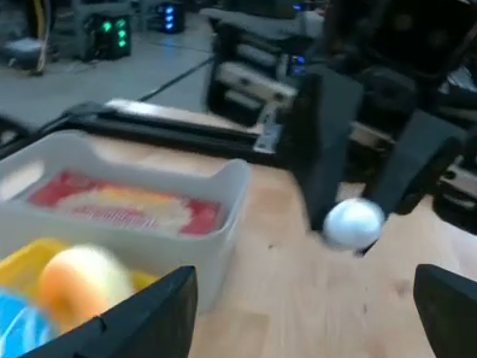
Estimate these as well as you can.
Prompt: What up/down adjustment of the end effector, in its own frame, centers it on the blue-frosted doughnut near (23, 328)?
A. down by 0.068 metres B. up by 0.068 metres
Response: A

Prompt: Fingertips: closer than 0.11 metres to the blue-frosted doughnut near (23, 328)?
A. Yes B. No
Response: B

